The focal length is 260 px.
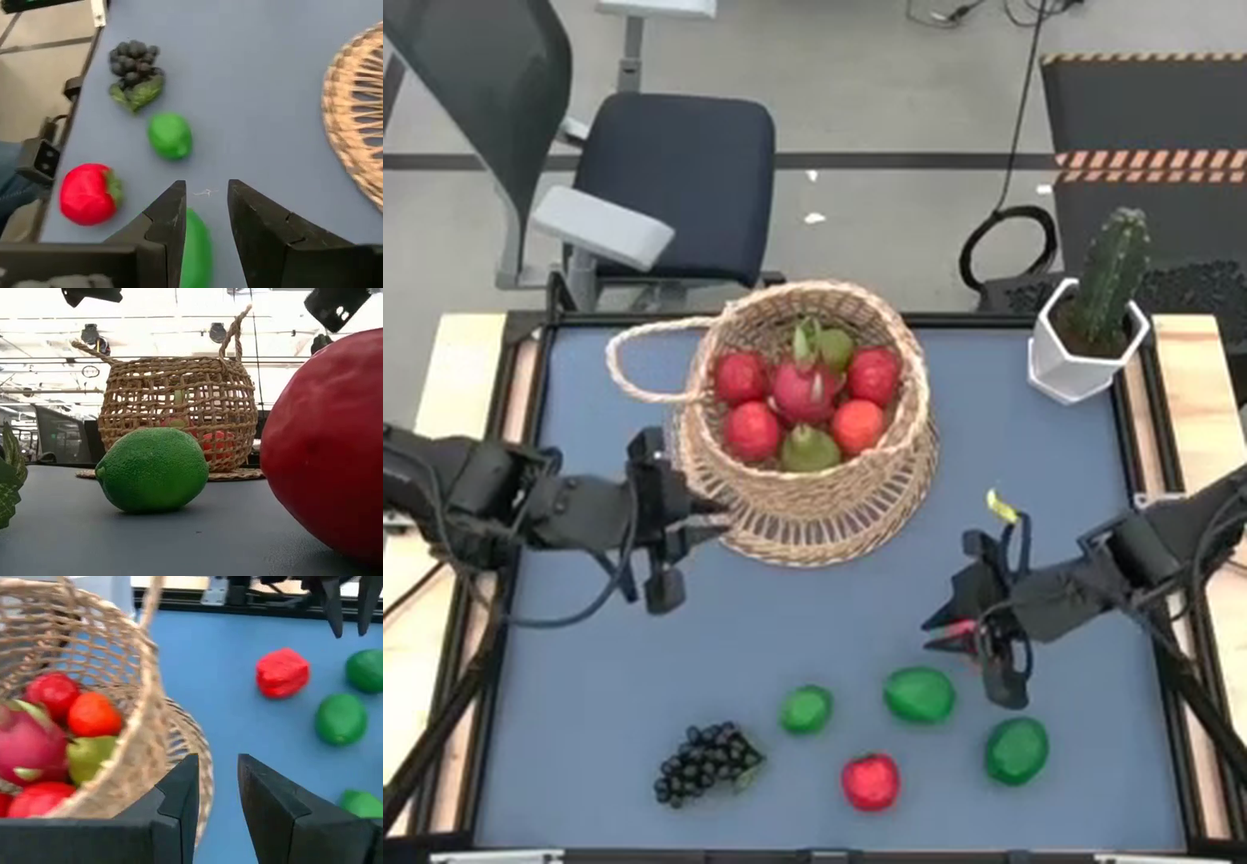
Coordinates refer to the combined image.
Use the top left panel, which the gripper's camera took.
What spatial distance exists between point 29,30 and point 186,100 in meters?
2.462

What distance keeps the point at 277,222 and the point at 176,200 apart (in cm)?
3.1

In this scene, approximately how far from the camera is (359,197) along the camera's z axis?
26.5 centimetres

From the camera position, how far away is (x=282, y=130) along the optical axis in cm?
31.7

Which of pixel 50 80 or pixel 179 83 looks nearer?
pixel 179 83

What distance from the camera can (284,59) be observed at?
1.230 feet

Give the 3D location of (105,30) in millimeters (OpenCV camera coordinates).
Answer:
(-165, -218, 486)

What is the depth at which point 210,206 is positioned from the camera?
28.4cm

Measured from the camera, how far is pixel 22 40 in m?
2.099

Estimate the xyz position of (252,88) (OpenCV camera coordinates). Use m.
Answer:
(0.083, -0.076, 0.357)

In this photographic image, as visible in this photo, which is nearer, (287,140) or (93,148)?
(287,140)

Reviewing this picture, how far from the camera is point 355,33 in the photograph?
37.8cm

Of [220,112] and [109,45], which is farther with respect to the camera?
[109,45]

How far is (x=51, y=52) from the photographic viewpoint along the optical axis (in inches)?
76.08

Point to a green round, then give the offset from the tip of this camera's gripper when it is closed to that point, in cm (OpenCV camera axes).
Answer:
(198, 244), offset (-0.1, 6.5, 10.7)

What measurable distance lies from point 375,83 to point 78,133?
0.397 m

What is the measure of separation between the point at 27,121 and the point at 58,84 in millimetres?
323

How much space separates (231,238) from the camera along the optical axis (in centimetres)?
26.4
